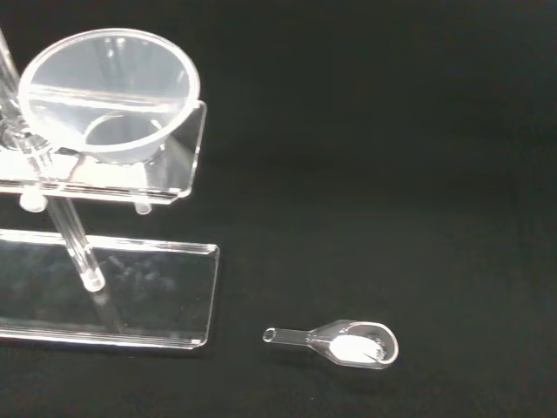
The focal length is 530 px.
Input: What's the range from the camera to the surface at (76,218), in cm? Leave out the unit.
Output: 38.0
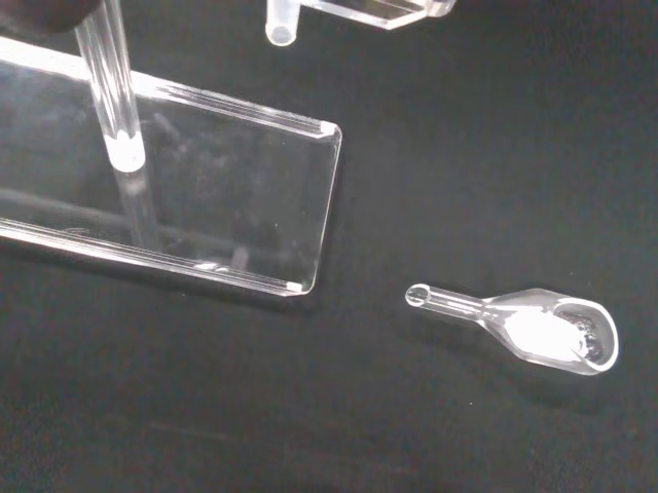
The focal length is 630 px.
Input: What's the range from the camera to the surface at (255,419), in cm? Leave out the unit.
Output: 27.8
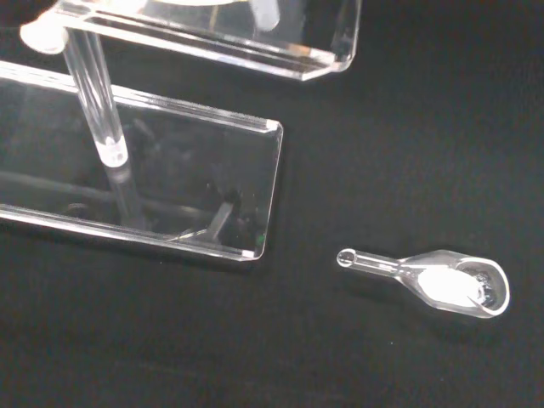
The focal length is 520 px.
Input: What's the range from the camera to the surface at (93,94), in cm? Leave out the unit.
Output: 24.6
